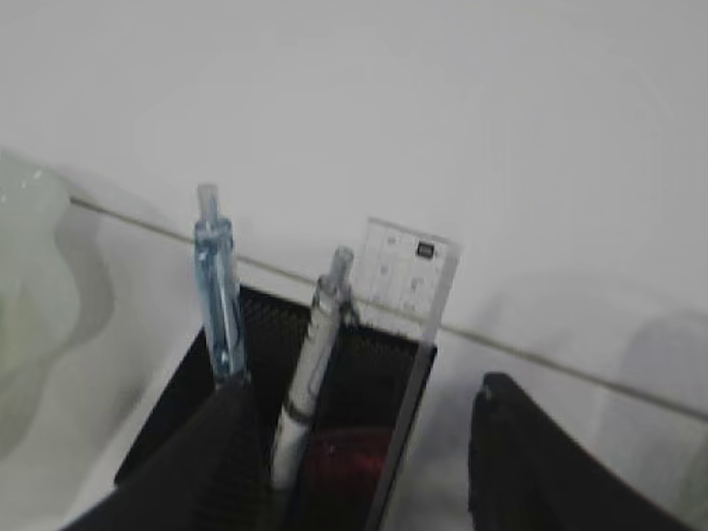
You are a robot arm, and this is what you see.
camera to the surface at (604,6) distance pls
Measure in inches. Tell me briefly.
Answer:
The distance between the lens and the surface at (604,6) is 19.9 inches.
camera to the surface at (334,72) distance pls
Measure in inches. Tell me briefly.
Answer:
The distance between the lens and the surface at (334,72) is 17.8 inches.
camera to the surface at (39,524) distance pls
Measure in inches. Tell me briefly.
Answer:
The distance between the lens and the surface at (39,524) is 11.1 inches.
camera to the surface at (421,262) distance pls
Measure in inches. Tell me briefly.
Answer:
The distance between the lens and the surface at (421,262) is 8.1 inches.
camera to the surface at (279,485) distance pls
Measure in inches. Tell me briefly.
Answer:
The distance between the lens and the surface at (279,485) is 9.4 inches.
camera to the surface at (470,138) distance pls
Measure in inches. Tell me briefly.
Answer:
The distance between the lens and the surface at (470,138) is 16.5 inches.
